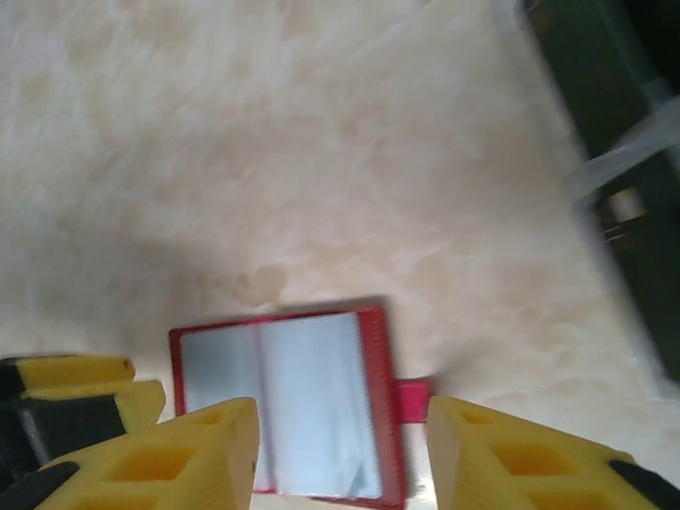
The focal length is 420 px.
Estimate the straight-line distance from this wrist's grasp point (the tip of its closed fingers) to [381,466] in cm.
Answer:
14.7

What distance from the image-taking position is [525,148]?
7.73 inches

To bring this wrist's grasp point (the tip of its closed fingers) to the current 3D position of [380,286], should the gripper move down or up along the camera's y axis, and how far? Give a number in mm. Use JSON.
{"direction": "up", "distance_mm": 21}

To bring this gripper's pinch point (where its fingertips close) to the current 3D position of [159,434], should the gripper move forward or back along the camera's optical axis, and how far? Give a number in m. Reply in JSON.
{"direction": "back", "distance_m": 0.020}

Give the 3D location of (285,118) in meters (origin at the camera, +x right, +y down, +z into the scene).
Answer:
(-0.034, -0.088, 0.260)

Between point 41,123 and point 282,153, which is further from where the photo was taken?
point 41,123

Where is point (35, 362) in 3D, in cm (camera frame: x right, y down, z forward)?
(-17.8, 6.0, 24.2)

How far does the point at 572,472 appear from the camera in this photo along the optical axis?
6.2 centimetres

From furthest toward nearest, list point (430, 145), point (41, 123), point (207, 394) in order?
point (41, 123), point (207, 394), point (430, 145)

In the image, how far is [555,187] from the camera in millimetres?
190

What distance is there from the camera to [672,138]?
13.2 centimetres

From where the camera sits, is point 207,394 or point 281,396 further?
point 207,394

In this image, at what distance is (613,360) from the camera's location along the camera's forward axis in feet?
0.578

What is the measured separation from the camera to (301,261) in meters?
0.250

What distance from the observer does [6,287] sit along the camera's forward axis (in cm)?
40.4

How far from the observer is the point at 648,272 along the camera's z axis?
0.497 ft

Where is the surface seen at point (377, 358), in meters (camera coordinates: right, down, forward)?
(0.020, 0.052, 0.220)

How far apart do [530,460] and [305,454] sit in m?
0.193

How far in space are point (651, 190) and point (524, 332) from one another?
8.0 centimetres

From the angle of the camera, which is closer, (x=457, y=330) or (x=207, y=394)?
(x=457, y=330)

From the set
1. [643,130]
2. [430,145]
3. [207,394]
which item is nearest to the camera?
[643,130]

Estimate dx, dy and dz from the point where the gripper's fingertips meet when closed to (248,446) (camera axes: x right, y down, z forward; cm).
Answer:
(-2.0, 0.3, -0.7)

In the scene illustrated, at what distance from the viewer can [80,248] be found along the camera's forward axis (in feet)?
1.155

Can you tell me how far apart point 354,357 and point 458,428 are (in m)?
0.157

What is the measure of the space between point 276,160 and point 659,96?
7.58 inches

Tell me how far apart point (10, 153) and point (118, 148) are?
171 millimetres

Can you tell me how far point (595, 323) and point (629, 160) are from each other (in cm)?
7.1
